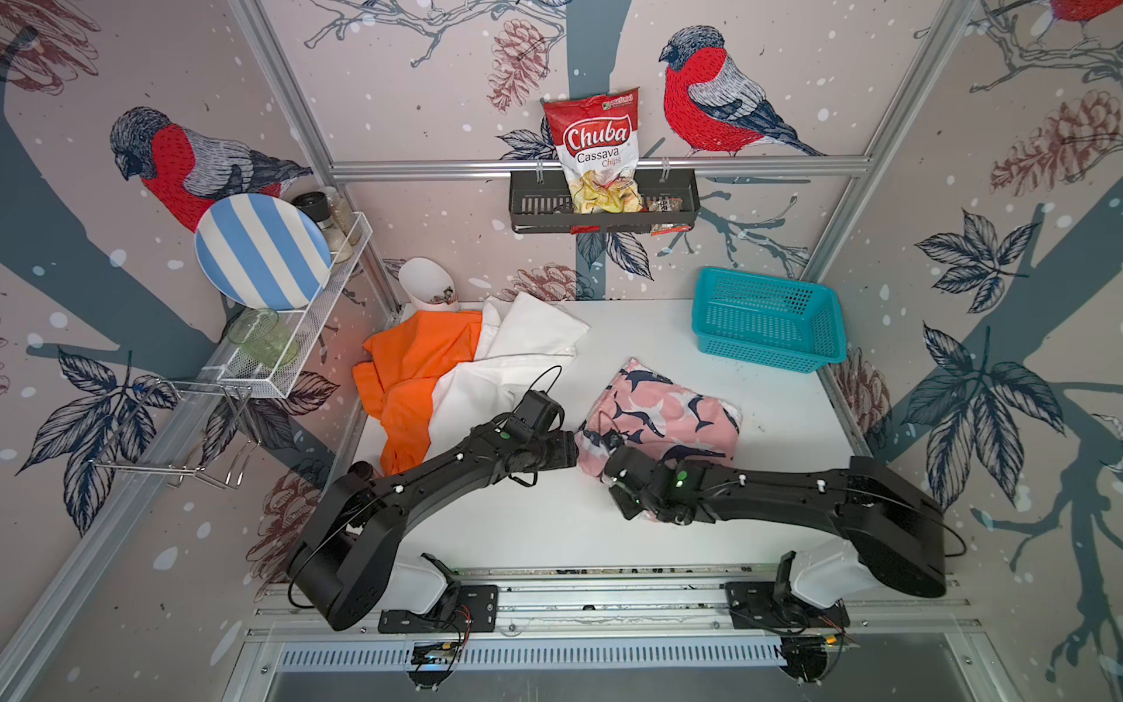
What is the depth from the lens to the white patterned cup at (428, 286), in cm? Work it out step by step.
Edge pixels: (412, 302), (444, 270)
Real size ≈ 12.1 cm
Size in the image = √((444 - 412)² + (302 - 270)²) = 45 px
Focal length ≈ 430 px
Depth = focal length × real size / size in the image = 430 × 12.1 / 45 = 115.6 cm
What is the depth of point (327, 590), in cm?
41.8
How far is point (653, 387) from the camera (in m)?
1.046
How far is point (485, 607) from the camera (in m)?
0.747
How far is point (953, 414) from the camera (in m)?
0.776
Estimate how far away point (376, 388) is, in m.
1.044
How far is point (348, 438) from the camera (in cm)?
102.9
